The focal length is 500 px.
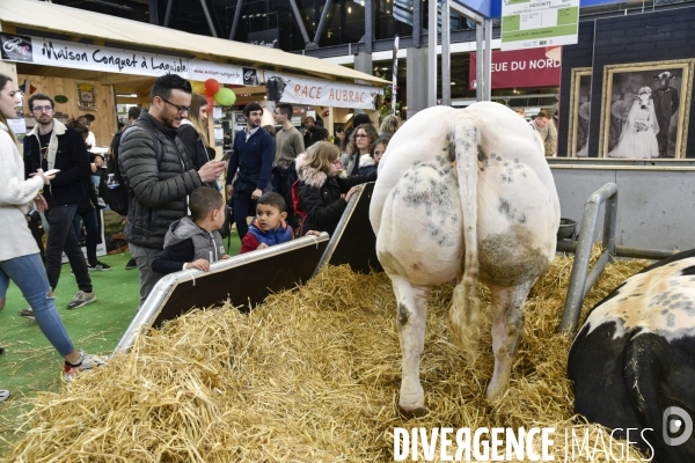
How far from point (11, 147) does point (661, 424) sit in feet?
9.88

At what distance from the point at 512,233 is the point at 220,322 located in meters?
1.28

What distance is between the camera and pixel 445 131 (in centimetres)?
187

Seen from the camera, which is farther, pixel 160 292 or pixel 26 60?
pixel 26 60

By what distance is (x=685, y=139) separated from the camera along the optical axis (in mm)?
6164

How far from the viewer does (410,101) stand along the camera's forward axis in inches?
728

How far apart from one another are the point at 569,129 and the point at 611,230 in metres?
4.56

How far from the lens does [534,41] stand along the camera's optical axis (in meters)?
5.48

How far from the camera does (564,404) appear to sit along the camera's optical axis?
188 cm

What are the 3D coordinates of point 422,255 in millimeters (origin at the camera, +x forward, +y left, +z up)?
(1789, -266, -85)

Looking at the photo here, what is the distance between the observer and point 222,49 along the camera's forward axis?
8016mm

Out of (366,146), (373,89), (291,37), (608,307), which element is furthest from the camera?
(291,37)

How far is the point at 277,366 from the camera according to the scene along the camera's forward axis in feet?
7.36

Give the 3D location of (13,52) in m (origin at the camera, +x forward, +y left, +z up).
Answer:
(4.83, 3.21, 1.72)

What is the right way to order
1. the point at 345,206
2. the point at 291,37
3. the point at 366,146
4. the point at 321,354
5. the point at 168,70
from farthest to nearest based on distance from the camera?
the point at 291,37 > the point at 168,70 > the point at 366,146 > the point at 345,206 > the point at 321,354

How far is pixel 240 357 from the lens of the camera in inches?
85.0

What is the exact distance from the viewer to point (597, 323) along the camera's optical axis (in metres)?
1.99

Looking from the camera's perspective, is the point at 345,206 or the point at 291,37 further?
the point at 291,37

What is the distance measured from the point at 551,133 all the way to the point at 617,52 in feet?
8.08

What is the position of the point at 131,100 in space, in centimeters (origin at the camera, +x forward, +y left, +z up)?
(1060, 456, 277)

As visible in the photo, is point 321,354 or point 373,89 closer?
point 321,354

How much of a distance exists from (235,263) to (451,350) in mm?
1136

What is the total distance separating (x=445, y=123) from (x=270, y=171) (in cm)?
369
